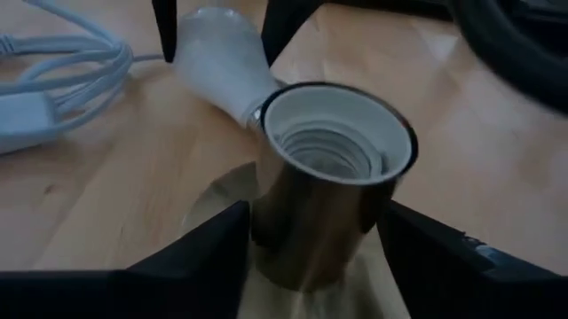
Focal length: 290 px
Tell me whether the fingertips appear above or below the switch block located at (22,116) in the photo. below
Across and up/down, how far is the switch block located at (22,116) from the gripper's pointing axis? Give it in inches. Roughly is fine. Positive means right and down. [-6, -1]
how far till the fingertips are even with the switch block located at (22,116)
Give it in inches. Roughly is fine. 2
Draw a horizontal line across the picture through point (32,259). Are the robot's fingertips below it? no
